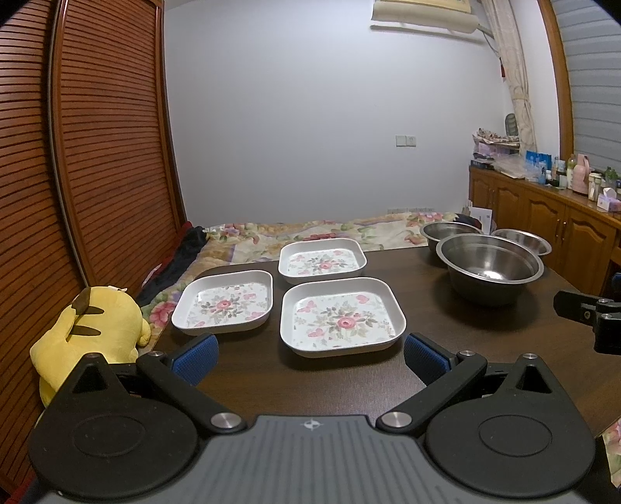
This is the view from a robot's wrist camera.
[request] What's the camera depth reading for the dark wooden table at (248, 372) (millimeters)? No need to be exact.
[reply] around 301 mm
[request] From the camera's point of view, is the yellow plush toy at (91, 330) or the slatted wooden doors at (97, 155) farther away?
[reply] the slatted wooden doors
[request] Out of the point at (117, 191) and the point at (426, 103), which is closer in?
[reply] the point at (117, 191)
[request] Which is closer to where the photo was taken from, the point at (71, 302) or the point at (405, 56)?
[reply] the point at (71, 302)
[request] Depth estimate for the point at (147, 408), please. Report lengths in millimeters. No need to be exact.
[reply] around 57 mm
